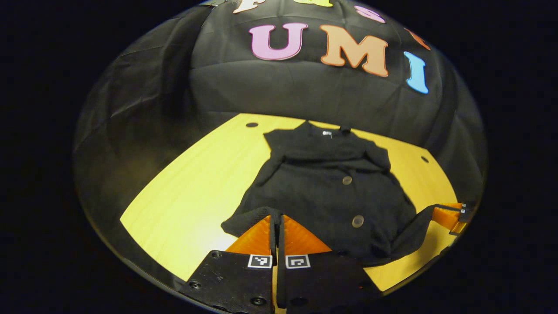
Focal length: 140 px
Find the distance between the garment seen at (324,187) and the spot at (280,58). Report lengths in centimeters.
66.2 centimeters
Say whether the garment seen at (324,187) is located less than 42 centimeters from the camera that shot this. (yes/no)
yes
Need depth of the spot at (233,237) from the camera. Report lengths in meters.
0.188 meters
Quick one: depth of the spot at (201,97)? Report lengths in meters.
0.725 meters
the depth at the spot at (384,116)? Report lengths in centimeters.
52.7 centimeters
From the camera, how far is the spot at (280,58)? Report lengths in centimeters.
49.8 centimeters
